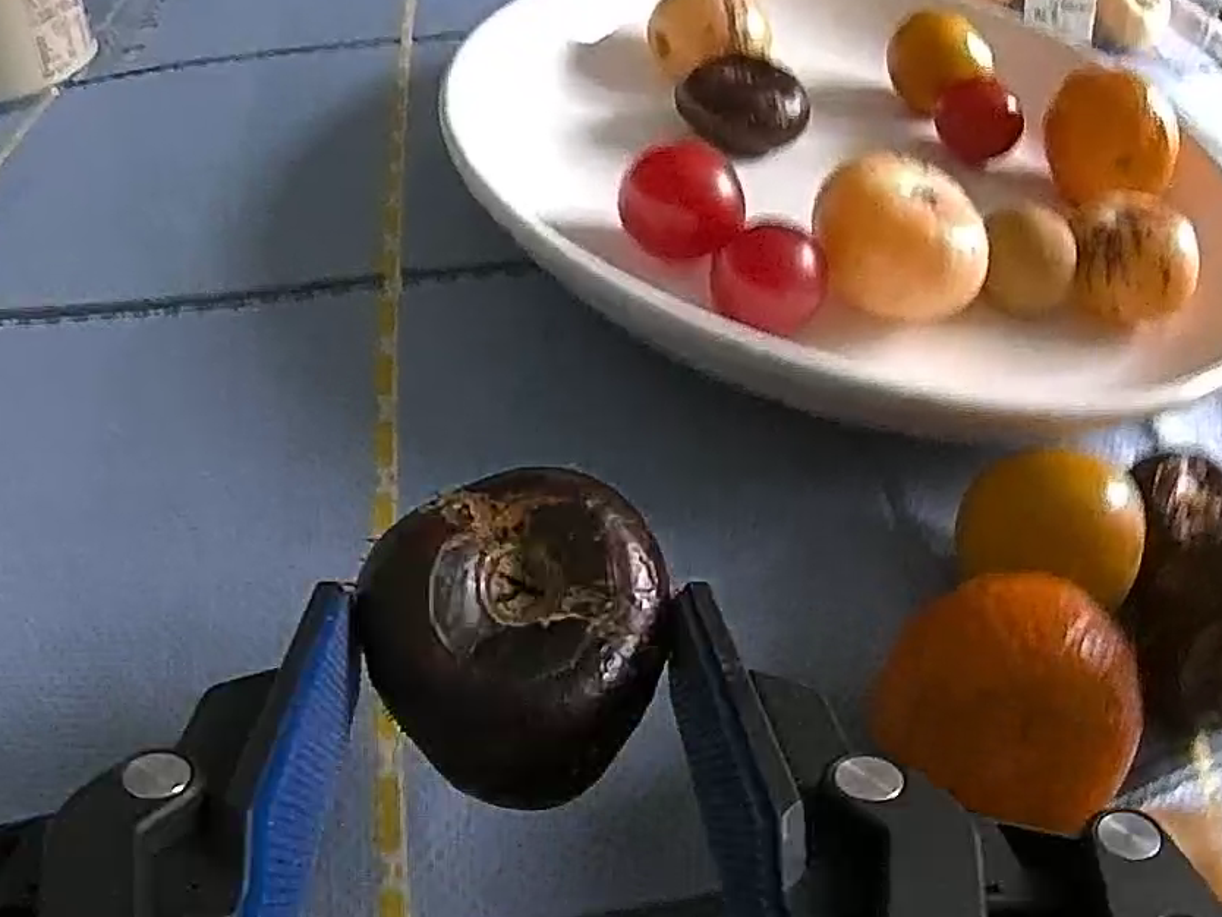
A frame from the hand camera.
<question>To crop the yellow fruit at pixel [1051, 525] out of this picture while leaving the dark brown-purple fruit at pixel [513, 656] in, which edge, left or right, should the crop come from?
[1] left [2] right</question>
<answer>2</answer>
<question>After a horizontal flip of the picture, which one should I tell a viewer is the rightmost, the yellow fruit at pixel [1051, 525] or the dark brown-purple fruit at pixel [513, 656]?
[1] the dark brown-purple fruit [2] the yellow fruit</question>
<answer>1</answer>
